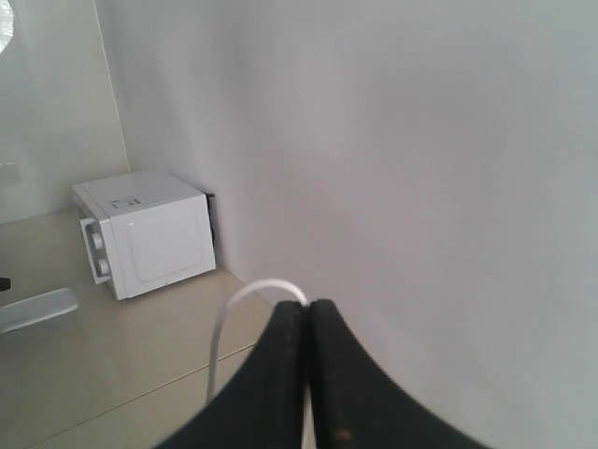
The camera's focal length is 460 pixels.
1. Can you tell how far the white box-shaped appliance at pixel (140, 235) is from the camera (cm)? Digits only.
126.4
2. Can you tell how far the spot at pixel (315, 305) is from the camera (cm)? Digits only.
11.3
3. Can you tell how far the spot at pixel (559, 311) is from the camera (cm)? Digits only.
50.7
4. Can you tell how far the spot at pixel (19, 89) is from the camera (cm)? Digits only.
182.0
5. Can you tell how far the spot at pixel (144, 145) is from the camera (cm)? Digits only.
177.8
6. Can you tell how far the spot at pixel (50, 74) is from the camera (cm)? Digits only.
185.6
